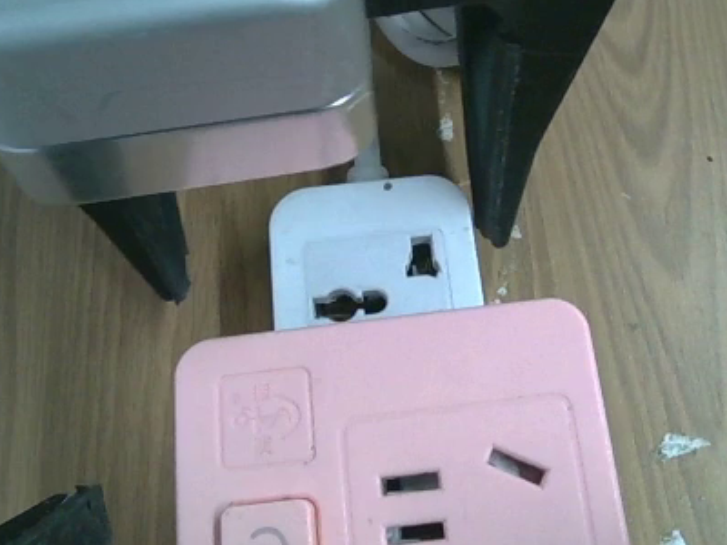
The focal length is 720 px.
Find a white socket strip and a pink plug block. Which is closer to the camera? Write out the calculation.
White socket strip: at (375, 251), depth ≈ 16.8 cm
Pink plug block: at (406, 509), depth ≈ 9.2 cm
Depths: 9.2 < 16.8
Closer to the camera: pink plug block
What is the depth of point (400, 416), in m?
0.096
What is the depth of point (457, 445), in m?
0.094
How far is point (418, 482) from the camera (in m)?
0.094
